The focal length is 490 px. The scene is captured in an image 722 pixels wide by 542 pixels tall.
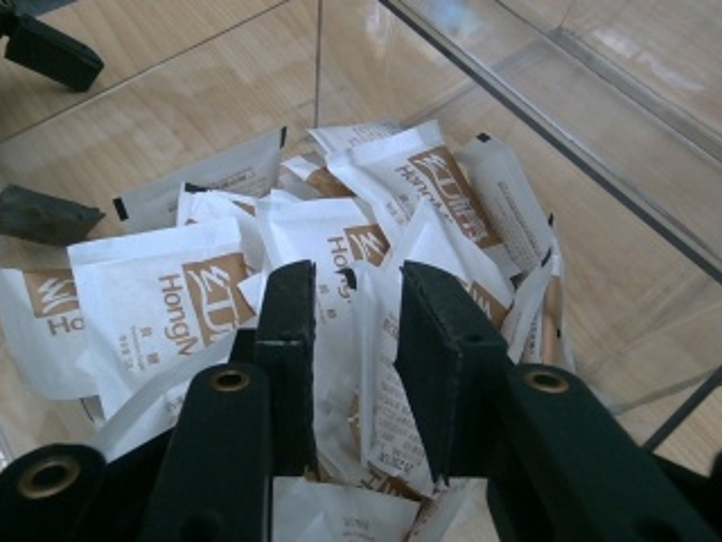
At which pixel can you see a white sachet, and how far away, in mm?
[368,373], 134 mm

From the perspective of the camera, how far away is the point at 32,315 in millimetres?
132

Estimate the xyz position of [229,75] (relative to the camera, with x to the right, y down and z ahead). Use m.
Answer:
(-0.042, -0.062, 0.152)

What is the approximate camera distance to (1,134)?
23.3 centimetres

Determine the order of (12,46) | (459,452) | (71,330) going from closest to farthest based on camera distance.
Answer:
(459,452), (71,330), (12,46)

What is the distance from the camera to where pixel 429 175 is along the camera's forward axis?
177mm

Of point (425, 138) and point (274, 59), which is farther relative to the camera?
point (425, 138)

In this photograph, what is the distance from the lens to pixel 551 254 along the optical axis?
0.15 metres

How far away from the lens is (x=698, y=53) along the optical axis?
262 millimetres

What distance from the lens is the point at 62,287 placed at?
139 mm

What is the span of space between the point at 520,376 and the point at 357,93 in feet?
0.45

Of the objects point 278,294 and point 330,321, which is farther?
point 330,321

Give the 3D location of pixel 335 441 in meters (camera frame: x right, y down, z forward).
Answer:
(-0.007, 0.045, 0.129)

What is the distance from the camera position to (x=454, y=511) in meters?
0.13

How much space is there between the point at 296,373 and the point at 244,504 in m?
0.03

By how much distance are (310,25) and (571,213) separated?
0.500ft

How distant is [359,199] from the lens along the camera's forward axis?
16.4 cm
